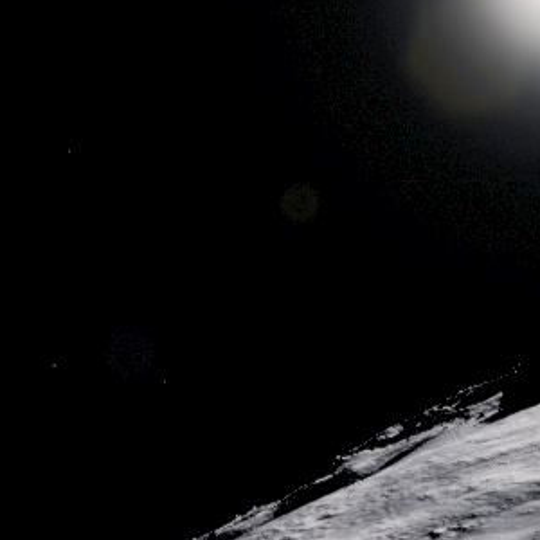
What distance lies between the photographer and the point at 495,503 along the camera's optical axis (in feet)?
61.5

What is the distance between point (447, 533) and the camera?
17.5 m

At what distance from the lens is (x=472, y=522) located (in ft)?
57.7

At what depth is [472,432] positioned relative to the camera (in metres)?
52.5

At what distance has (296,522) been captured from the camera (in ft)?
99.4

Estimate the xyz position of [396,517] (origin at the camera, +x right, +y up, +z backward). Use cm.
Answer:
(479, -967, -2284)

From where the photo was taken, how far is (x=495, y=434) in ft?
131

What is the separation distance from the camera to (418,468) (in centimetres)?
3359

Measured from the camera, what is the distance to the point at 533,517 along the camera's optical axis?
15.8 meters

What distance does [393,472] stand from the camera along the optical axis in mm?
37779
